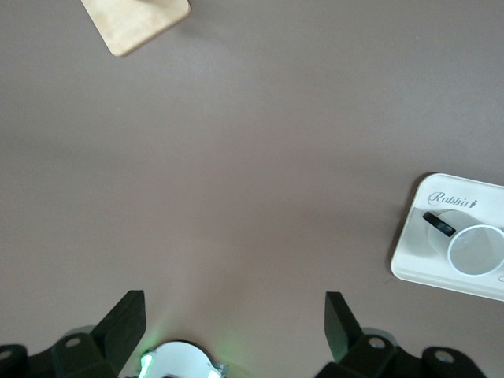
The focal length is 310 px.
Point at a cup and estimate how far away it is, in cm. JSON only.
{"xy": [471, 243], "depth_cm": 56.9}
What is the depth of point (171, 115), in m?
0.561
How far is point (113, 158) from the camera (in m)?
0.592
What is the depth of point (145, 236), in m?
0.633
